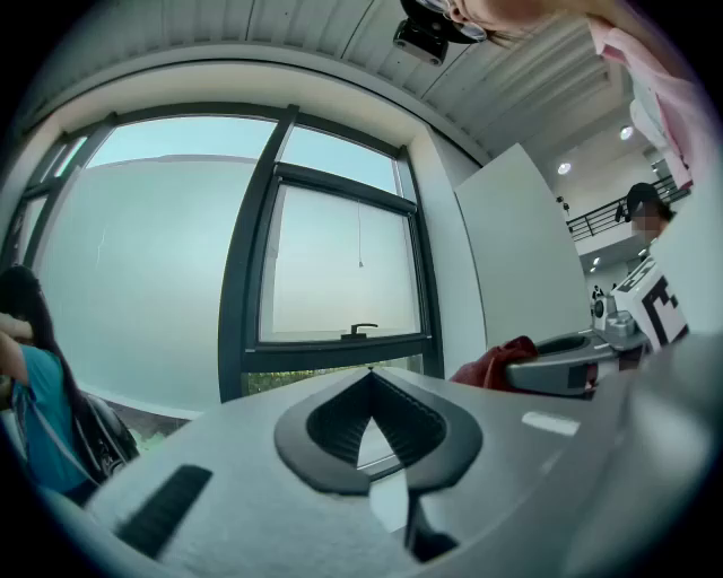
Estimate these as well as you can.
Looking from the camera, how much further away is the surface at <345, 137> than the surface at <303, 294>? Answer: 33.9 cm
Which has the larger distance to the camera, the surface at <453, 228> or the surface at <298, 330>? Answer: the surface at <453, 228>
Find the distance between the surface at <377, 212> and the camera. Answer: 104.0 cm
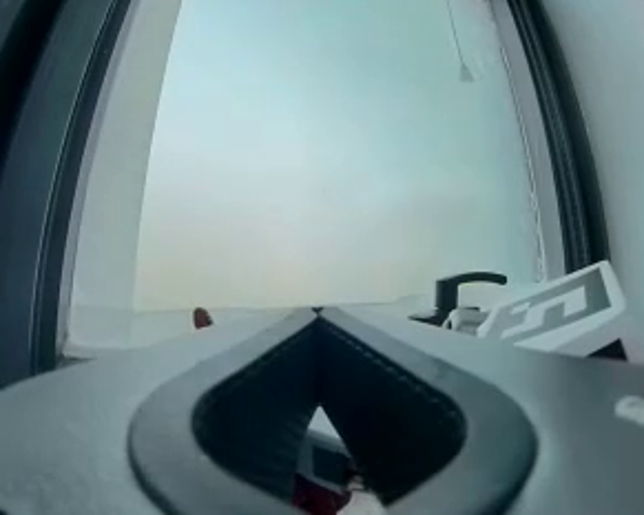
Looking from the camera, how much further away is the surface at <483, 69> than the surface at <173, 144>? Answer: 31.3 cm
Which has the larger distance to the camera, the surface at <454, 71> or the surface at <372, 180>? Answer: the surface at <454, 71>
Find the distance between the surface at <450, 144> and the camera. Answer: 48.5 cm
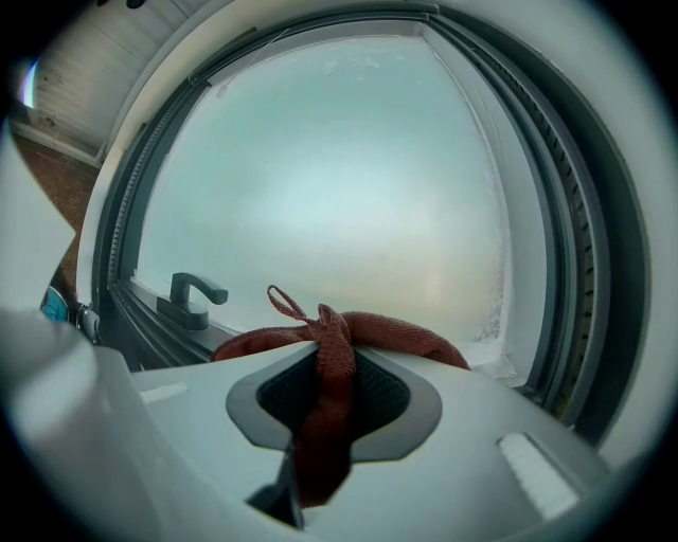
Which has the larger distance to the camera, the surface at <247, 363> or the surface at <407, 228>? Answer: the surface at <407, 228>
Find the distance between the surface at <475, 268> and the camera. Answer: 12.5 cm
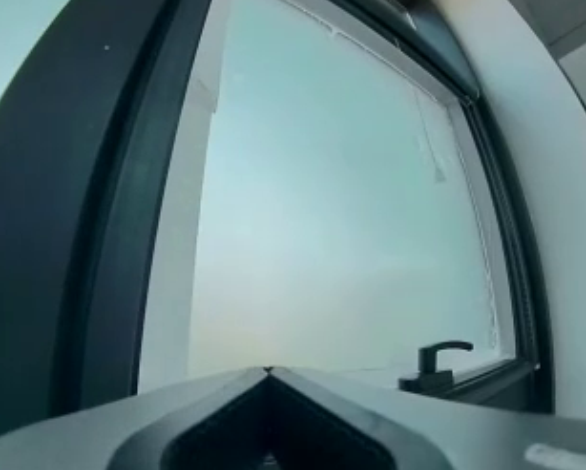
Which has the larger distance to the camera, the surface at <396, 295> or the surface at <50, 69>? Answer: the surface at <396, 295>
Find the distance between the surface at <33, 274> and the camera. Answer: 11.3 cm
